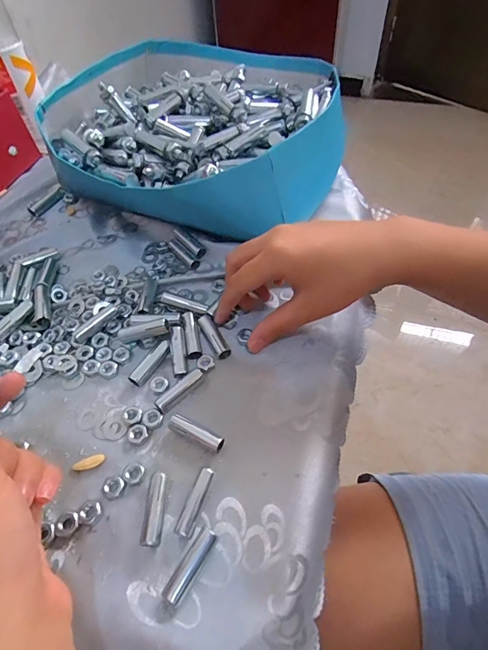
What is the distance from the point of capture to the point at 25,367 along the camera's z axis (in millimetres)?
287

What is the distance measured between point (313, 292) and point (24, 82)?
0.47 meters

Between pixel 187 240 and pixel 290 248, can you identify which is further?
pixel 187 240

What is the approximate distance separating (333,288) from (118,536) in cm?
20.6

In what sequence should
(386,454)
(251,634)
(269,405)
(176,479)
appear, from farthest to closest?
(386,454) → (269,405) → (176,479) → (251,634)

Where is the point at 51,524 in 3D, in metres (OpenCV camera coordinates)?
(-0.116, 0.120, 0.226)

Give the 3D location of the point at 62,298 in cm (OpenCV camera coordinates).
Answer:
(-16.1, -2.3, 33.4)

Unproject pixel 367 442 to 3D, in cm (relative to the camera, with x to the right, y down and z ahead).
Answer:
(33.0, 31.5, 101.1)

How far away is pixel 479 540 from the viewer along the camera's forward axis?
0.30 metres

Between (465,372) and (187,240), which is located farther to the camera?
(465,372)

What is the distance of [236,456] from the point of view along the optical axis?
0.25 meters

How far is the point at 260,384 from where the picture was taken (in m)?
0.28

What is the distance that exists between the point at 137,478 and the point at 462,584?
25.1 centimetres

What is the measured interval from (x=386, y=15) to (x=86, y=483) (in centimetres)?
251.6

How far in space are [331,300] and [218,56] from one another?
39.4 cm

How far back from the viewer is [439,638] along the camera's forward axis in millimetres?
273

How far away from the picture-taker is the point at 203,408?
0.27 metres

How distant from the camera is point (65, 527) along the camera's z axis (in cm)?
22.5

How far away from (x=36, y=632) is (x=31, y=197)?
419 millimetres

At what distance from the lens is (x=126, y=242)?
0.38m

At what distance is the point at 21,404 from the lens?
279mm

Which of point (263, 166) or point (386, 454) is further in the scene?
point (386, 454)

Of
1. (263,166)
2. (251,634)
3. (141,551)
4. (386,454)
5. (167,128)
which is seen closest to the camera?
(251,634)
